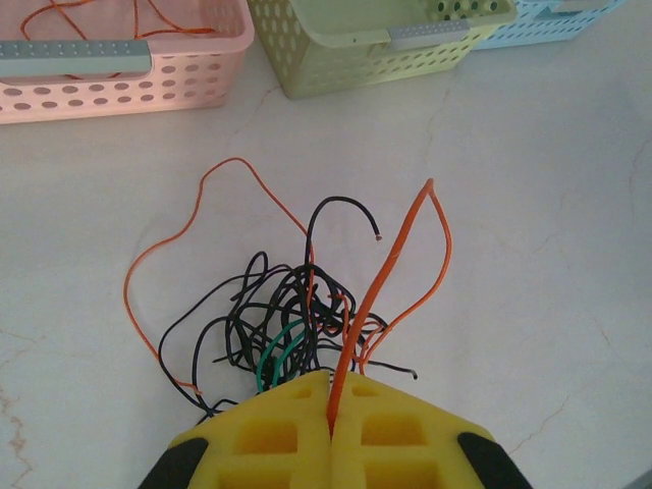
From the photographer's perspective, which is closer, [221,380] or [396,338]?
[221,380]

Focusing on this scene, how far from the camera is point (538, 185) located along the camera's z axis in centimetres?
41.3

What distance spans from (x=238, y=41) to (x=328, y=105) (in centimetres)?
12.2

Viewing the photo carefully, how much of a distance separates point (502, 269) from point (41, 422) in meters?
0.363

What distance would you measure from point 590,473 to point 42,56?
491 millimetres

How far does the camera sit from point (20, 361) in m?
0.231

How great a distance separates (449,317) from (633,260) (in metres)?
0.253

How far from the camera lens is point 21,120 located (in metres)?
0.258

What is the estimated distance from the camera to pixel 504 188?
39.5 cm

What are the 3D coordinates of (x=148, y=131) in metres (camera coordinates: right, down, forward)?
(-0.131, -0.082, 0.293)

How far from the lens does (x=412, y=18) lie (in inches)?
16.23

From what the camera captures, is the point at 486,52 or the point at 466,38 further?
the point at 486,52

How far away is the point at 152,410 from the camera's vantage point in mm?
246

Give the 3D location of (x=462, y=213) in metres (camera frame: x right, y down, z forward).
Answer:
(0.125, -0.028, 0.369)

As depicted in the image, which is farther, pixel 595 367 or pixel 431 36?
pixel 595 367

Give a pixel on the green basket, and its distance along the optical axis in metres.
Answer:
(357, 56), 0.315 metres

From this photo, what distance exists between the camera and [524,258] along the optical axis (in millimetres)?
379

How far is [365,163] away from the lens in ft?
1.144

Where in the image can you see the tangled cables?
(279, 326)
